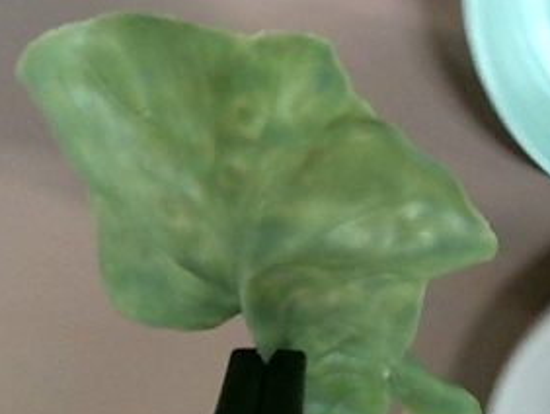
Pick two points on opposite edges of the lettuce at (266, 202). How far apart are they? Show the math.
Real size ≈ 9.5 cm
Edge pixels: (22, 60), (423, 294)
Size in the image = √((423 - 22)² + (294 - 60)²) = 464 px
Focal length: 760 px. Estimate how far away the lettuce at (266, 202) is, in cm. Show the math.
Depth = focal length · real size / size in the image = 760 · 9.5 / 464 = 15.6 cm
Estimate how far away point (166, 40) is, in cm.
14.9
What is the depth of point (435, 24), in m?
0.269
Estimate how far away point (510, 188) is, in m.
0.296
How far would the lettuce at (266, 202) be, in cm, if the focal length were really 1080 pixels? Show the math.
Depth = focal length · real size / size in the image = 1080 · 9.5 / 464 = 22.1 cm
